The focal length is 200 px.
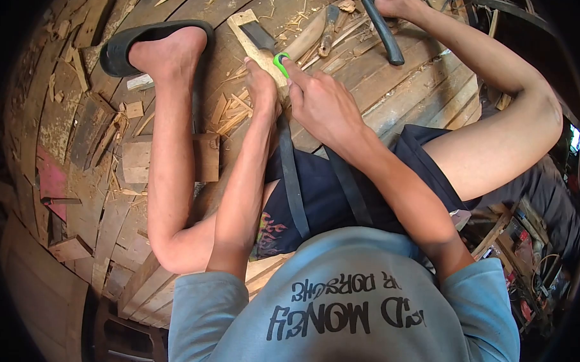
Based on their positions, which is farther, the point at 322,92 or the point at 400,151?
the point at 400,151

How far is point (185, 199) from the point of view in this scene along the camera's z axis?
13.06 inches

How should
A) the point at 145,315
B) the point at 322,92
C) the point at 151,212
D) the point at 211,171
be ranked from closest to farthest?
the point at 322,92 → the point at 151,212 → the point at 211,171 → the point at 145,315

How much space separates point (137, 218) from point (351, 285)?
635mm

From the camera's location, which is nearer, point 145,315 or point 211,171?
point 211,171

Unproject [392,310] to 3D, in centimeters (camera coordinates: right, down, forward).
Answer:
(9.4, 11.8, 13.1)

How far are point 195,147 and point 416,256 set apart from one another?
0.496 metres

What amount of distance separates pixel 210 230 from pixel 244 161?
0.516 feet

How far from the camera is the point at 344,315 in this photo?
14.2cm

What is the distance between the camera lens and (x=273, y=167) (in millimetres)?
389

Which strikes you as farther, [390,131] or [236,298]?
[390,131]

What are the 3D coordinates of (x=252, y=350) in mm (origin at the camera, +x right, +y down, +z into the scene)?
(-35, 158, 129)

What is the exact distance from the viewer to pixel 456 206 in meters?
0.251

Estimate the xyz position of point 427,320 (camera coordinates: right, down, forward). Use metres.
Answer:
(0.135, 0.137, 0.120)

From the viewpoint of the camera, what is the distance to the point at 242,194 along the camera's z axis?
12.20 inches

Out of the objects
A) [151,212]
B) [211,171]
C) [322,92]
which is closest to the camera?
[322,92]

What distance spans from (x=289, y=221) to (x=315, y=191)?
0.072 meters

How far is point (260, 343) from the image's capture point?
0.137 metres

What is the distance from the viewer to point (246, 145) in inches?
12.07

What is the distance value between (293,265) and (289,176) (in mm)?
170

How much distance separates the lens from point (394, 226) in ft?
0.936

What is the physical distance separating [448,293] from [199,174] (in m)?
0.510

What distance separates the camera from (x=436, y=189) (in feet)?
0.886
